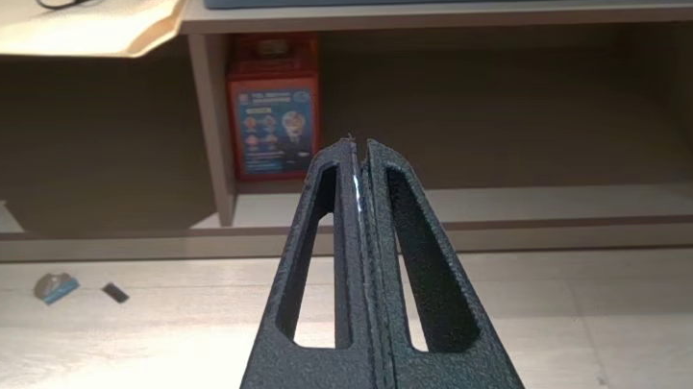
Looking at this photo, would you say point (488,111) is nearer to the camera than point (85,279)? No.
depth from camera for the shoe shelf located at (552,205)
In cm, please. 100.8
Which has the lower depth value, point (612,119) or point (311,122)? point (311,122)
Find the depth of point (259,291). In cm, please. 95.5
